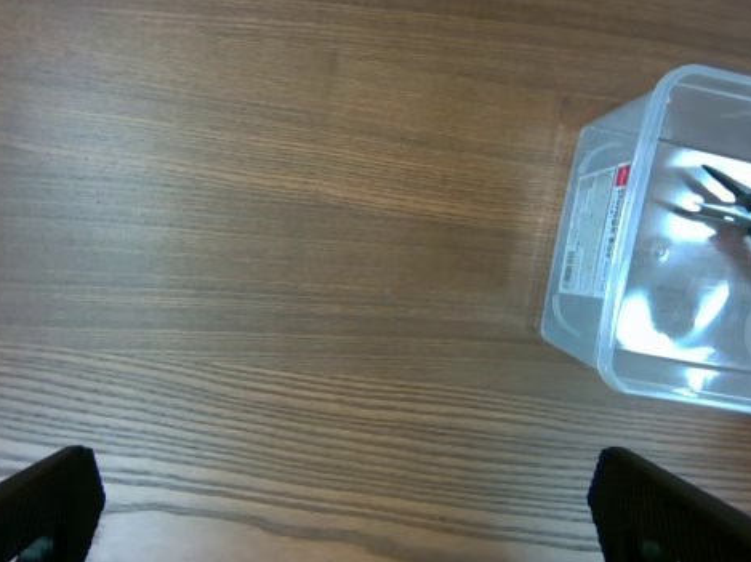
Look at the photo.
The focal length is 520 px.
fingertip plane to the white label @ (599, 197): 25.0 cm.
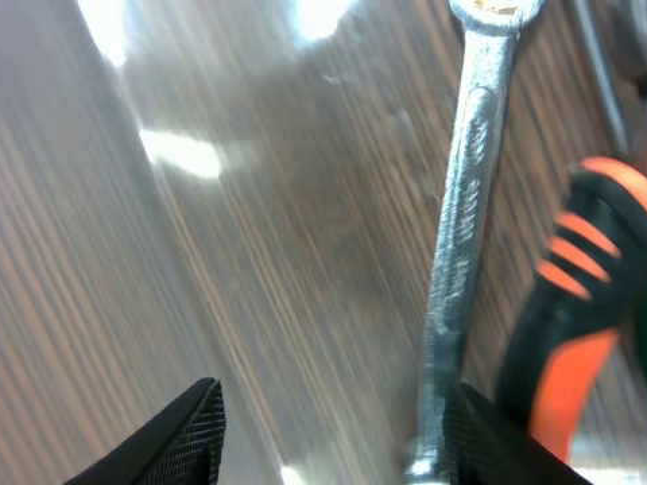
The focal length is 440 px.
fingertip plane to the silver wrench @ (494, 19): 3.6 cm.
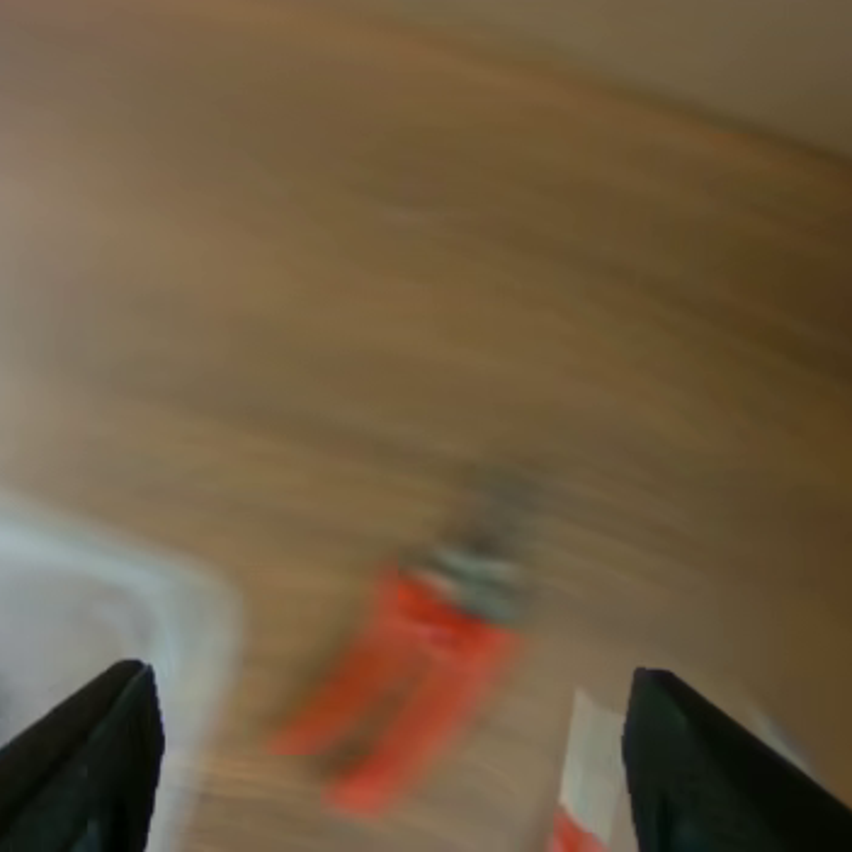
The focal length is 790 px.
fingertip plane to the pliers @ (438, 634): 21.2 cm.
